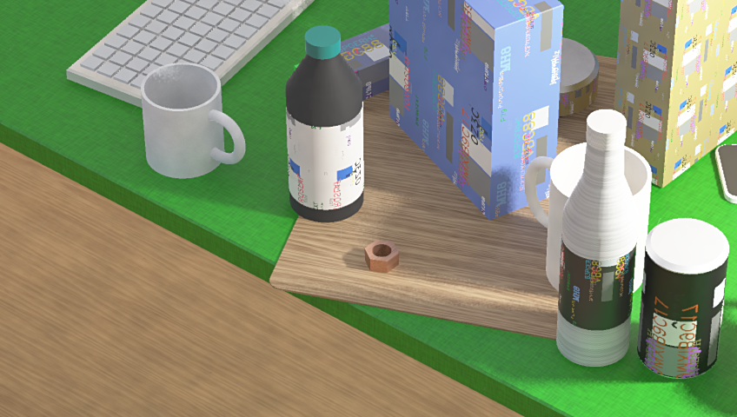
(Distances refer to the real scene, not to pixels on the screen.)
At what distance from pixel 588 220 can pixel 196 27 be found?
572mm

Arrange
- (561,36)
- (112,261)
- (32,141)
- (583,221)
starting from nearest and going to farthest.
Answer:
1. (583,221)
2. (561,36)
3. (32,141)
4. (112,261)

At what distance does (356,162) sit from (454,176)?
0.343 ft

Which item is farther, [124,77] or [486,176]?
[124,77]

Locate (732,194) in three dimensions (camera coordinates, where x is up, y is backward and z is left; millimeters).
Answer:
(13, -2316, -318)

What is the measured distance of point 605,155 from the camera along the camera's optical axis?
80.16 inches

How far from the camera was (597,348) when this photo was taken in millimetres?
2146

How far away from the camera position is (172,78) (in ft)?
7.75

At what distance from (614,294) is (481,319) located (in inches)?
5.48

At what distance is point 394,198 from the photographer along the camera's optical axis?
2325 millimetres

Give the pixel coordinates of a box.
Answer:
[479,91]

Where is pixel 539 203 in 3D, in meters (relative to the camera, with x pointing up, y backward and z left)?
(0.004, -2.259, -0.146)

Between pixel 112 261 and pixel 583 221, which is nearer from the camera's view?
pixel 583 221

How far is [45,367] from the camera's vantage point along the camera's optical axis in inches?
132.05

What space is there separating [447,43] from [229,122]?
206 millimetres

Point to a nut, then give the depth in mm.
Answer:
(381, 251), 2263 mm

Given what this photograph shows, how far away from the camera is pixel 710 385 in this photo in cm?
214.4

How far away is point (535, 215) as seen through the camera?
2.26 meters

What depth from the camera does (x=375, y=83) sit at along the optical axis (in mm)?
2429
